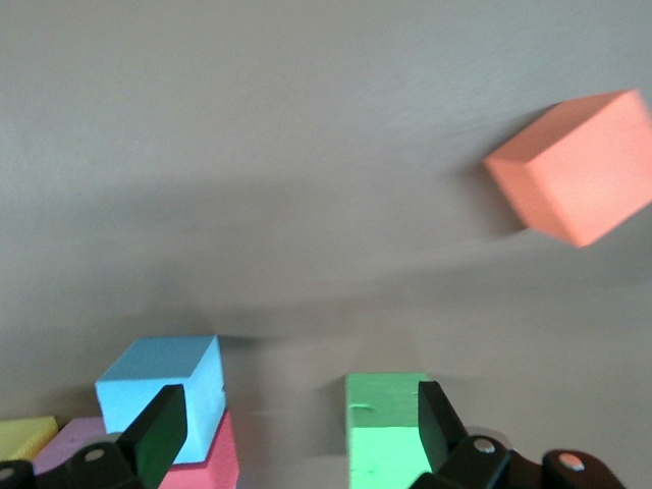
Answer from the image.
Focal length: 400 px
Current distance from fingertips to the green cube at 388,458? Reply in plain English. -> Close to 0.121 m.
Tell me whether the purple block at 79,432 is above or below the gripper axis in the wrist view, and how far. Reply in plain English. -> A correction of 0.097 m down.
The red block at 218,473, relative to the gripper: left side or right side? Reply in plain English. -> Left for the red block at 218,473.
The orange block at 574,173 on the left side of the tool? True or false? -> false
How far ahead along the tool axis is the red block at 218,473 from the TCP? Reply in plain English. -> Roughly 0.097 m ahead of the tips.
Distance of the orange block at 574,173 from the lens? Reply in plain English. -> 0.210 m or so.
hmm, the purple block at 79,432... left of my hand or right? Reply in plain English. -> Going by the photo, left.
Is the blue block at 155,362 located on the left relative to the gripper in this image? True or false? -> true
